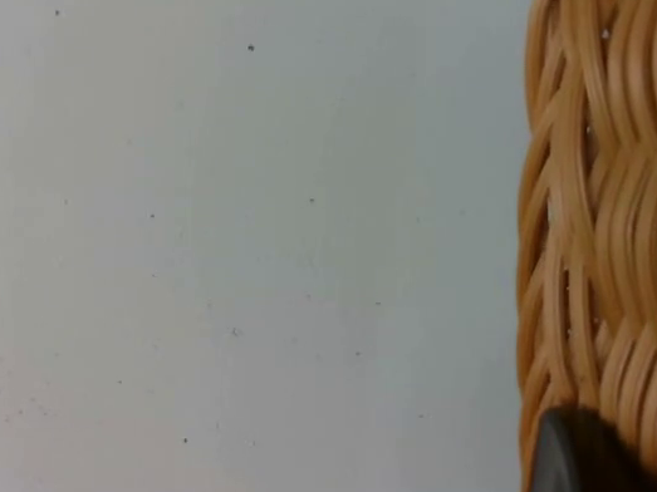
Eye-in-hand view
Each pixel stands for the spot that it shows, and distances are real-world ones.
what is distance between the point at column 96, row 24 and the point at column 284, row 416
approximately 12.4 cm
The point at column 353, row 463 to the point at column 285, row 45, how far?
approximately 13.1 cm
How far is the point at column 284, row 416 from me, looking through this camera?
approximately 23.6 cm
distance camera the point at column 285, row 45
approximately 21.9 cm
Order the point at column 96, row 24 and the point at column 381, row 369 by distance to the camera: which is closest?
the point at column 96, row 24
